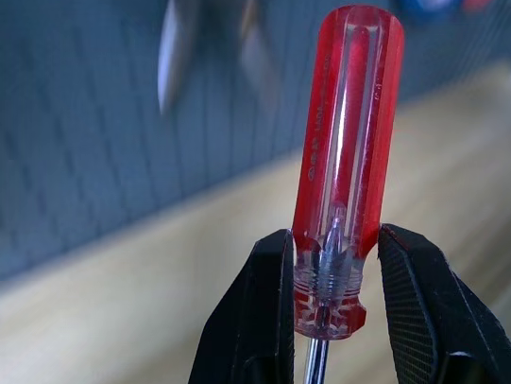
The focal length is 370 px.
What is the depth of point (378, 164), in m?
0.10
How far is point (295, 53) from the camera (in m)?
0.31
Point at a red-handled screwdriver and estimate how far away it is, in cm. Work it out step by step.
Position in the image: (342, 159)
Opposite edges: (295, 213), (379, 224)
Span in the image = √((379 - 295)² + (224 - 213)²) = 85 px
True span ≈ 2.4 cm
Depth = focal length · true span / span in the image = 370 · 2.4 / 85 = 10.4 cm
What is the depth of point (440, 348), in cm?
6.0
